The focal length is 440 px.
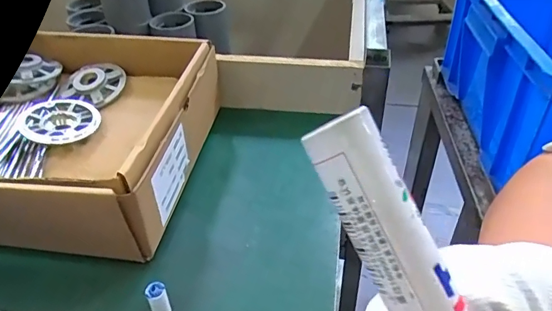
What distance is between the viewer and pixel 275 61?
20.86 inches

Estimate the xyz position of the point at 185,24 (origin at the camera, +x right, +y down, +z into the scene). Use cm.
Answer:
(-16.9, -24.4, 82.8)

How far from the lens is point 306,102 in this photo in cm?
55.4

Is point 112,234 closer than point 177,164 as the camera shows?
Yes

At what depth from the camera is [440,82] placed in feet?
2.392

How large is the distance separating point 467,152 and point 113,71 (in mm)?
461

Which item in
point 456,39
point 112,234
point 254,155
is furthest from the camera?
point 456,39

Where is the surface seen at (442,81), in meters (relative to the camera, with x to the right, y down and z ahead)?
(0.272, -0.122, 0.728)

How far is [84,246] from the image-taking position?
385 millimetres

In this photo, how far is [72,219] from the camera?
0.351 meters

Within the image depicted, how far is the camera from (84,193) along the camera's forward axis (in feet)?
1.069

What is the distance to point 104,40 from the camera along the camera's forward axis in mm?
541

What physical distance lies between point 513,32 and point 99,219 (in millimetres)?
422

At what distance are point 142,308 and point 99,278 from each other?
0.165 feet

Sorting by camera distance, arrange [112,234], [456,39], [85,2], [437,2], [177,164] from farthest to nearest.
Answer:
[437,2]
[85,2]
[456,39]
[177,164]
[112,234]

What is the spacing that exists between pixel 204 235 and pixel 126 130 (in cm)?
15.0

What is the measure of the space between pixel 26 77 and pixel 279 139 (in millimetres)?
301

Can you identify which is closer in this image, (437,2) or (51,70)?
(51,70)

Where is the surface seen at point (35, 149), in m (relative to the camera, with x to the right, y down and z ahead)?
(-0.251, -0.006, 0.465)

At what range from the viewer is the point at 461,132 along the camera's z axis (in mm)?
621

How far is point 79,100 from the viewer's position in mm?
505

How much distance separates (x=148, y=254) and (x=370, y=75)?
31.4cm

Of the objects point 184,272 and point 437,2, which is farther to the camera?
point 437,2
